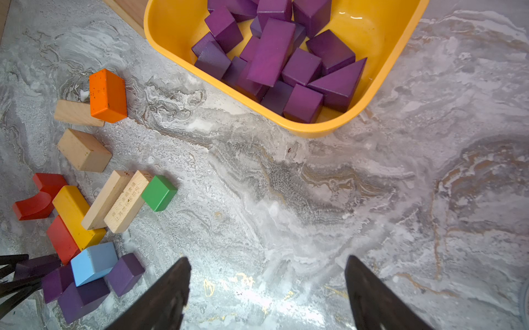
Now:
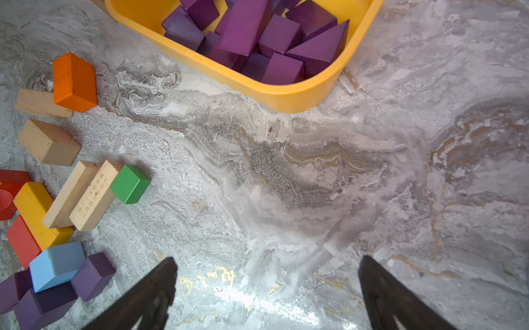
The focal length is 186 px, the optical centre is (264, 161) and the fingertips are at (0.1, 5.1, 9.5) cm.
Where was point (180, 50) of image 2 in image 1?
[208, 79]
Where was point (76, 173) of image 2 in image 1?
[111, 182]
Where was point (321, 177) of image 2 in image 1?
[335, 197]
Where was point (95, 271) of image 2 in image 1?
[127, 270]
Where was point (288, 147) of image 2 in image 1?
[305, 168]
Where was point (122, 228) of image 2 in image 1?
[150, 232]
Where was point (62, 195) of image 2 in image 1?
[99, 201]
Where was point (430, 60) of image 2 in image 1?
[440, 95]
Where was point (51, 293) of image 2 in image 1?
[89, 287]
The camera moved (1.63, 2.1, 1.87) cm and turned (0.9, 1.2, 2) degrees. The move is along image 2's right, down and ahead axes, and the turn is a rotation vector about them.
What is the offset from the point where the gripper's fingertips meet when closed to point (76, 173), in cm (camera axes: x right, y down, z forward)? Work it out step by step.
Same point in image 1: (111, 182)
Lens distortion: small
Corrected for the turn = (111, 182) rotated by (-0.9, -1.2, -2) degrees = (105, 191)
Disparity in x = 105 - 76 = 29 px
Pixels from centre = 105 - 264 = -159 px
Depth = (focal length × move right - pixels from centre × move ahead) / disparity = (186 × 1.63 - (-159) × 1.87) / 29 = (303.18 - (-297.33)) / 29 = 600.51 / 29 = 20.7 cm
Right of the camera = (x - centre x) × depth / focal length = (76 - 264) × 20.7 / 186 = -20.9 cm
Down from the camera = (y - centre y) × depth / focal length = (173 - 161) × 20.7 / 186 = 1.3 cm
From the fingertips = (right, down, depth) - fingertips = (-20.9, 1.3, 20.7) - (0.1, 5.1, 9.5) = (-21.0, -3.8, 11.2) cm
Between the fingers? no
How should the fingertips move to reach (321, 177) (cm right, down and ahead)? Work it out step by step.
Same point in image 1: (335, 197)
Lens distortion: small
Corrected for the turn = (335, 197) rotated by (-0.9, -1.2, -2) degrees = (332, 197)
Disparity in y = 197 - 177 = 20 px
Pixels from centre = 197 - 161 = 36 px
Depth = (focal length × move down - pixels from centre × move ahead) / disparity = (186 × 2.1 - 36 × 1.87) / 20 = (390.6 - 67.32) / 20 = 323.28 / 20 = 16.2 cm
Right of the camera = (x - centre x) × depth / focal length = (321 - 264) × 16.2 / 186 = 5.0 cm
Down from the camera = (y - centre y) × depth / focal length = (177 - 161) × 16.2 / 186 = 1.4 cm
From the fingertips = (right, down, depth) - fingertips = (5.0, 1.4, 16.2) - (0.1, 5.1, 9.5) = (4.9, -3.7, 6.7) cm
Between the fingers? no
